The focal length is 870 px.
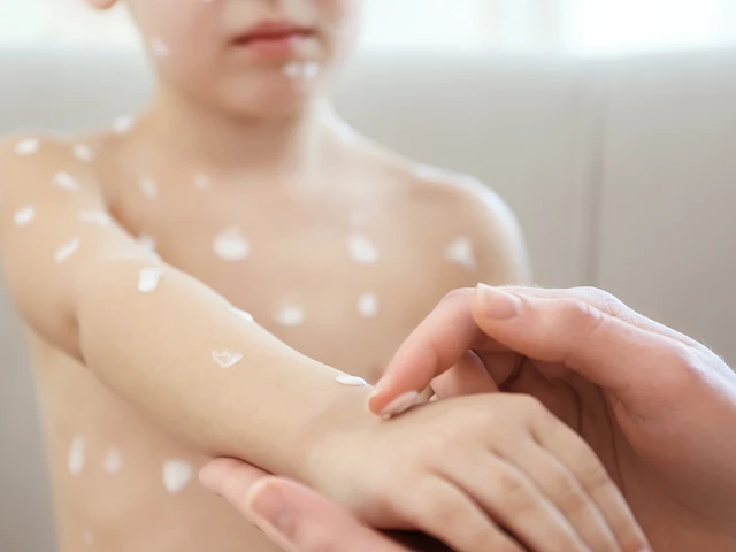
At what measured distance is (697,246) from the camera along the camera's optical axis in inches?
31.5

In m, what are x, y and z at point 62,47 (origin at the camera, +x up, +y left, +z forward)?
(0.22, 0.29, 0.83)

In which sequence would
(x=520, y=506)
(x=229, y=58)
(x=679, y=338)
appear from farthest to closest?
(x=229, y=58), (x=679, y=338), (x=520, y=506)

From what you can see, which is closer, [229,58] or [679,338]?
[679,338]

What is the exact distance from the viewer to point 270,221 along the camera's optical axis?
1.99 ft

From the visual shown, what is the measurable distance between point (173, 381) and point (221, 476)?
0.19 feet

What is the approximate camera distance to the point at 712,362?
1.25ft

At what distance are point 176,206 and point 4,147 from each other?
0.40ft

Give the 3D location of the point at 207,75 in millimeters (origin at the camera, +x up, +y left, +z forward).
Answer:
(124, 99, 541)

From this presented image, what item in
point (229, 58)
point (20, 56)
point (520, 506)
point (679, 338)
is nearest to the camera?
point (520, 506)

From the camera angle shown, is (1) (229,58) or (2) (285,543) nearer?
(2) (285,543)

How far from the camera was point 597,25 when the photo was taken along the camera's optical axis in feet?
3.00

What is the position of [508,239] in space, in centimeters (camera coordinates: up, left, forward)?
(3, -11, 66)

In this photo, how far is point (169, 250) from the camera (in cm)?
58

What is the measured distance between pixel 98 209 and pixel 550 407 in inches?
11.9

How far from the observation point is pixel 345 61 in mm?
594

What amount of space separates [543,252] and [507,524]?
1.84ft

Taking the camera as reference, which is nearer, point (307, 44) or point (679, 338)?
point (679, 338)

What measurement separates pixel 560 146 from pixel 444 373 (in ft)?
1.71

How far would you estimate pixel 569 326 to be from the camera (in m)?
0.35

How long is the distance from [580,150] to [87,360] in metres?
0.54

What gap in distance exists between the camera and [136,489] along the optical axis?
539 millimetres

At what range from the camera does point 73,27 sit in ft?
2.87
